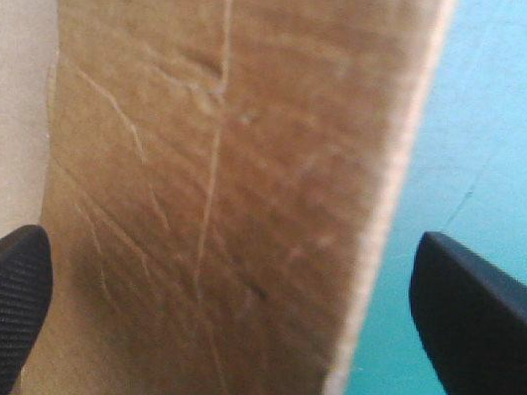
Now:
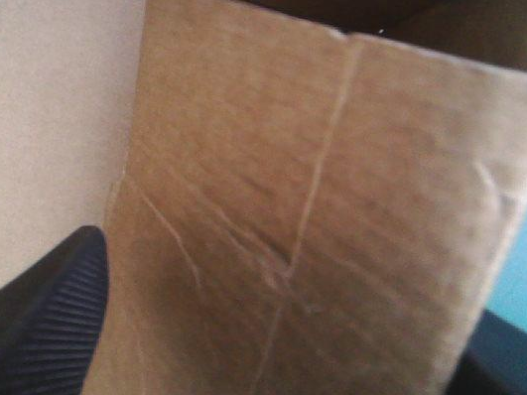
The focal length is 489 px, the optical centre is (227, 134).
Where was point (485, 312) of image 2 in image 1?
on the gripper
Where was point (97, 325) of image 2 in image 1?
on the gripper
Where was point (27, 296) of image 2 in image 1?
on the gripper
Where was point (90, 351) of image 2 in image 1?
on the gripper
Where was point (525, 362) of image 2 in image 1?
on the gripper
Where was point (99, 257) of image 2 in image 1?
on the gripper
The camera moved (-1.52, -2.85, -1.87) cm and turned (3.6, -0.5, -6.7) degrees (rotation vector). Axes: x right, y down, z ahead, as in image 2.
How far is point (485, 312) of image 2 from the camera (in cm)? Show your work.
In image 1: it moves with the camera, so can't triangulate
Estimated depth: about 8.4 cm
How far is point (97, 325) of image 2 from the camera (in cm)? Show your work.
In image 1: it moves with the camera, so can't triangulate
Estimated depth: about 11.3 cm
